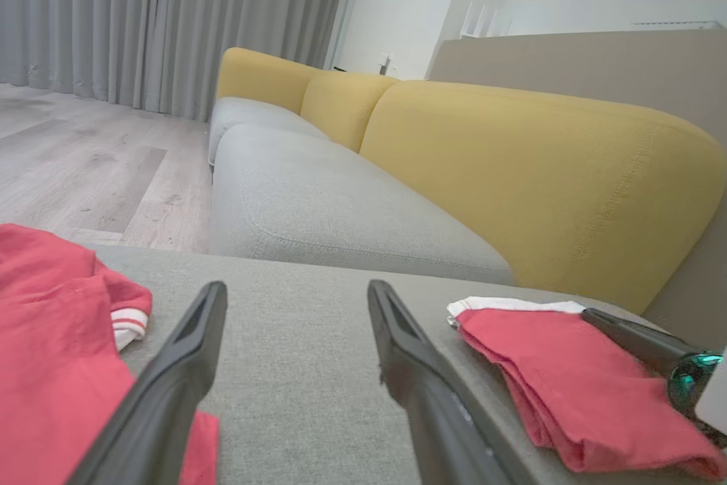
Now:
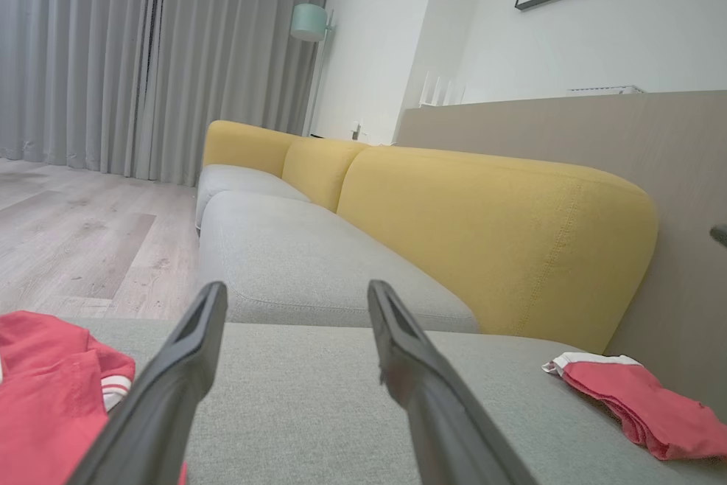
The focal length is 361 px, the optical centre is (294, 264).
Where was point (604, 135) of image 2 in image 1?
[675, 76]
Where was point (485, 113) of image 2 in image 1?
[536, 46]
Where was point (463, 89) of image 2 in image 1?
[510, 20]
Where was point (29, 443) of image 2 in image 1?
[16, 390]
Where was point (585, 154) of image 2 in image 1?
[650, 97]
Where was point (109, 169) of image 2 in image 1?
[117, 100]
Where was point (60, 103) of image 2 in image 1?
[65, 24]
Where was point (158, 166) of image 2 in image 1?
[169, 99]
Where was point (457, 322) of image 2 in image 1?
[492, 274]
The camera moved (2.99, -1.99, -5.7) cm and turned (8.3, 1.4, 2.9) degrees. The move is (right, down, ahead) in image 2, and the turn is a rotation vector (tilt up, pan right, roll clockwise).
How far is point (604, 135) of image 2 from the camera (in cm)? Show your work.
Same point in image 1: (675, 76)
Lens distortion: too large to triangulate
Depth ~ 90.4 cm
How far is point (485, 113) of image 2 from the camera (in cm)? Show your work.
Same point in image 1: (536, 46)
Lens distortion: too large to triangulate
Depth ~ 131.4 cm
